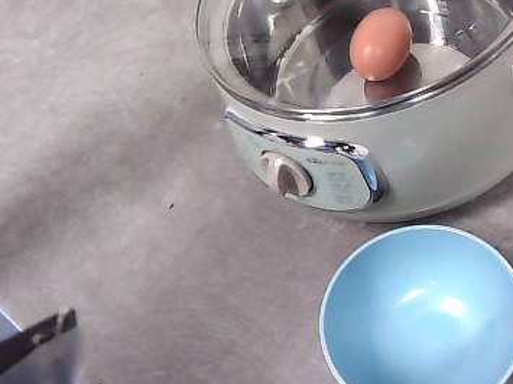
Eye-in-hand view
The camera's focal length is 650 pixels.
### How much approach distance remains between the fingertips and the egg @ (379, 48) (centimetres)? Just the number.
35

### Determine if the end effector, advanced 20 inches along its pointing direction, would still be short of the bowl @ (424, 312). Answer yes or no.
No

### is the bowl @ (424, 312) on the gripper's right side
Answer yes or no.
Yes

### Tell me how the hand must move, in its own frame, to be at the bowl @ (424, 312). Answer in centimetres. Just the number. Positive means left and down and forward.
(-7, 15, 26)

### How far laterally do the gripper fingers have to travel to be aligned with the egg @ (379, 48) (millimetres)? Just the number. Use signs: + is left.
-48

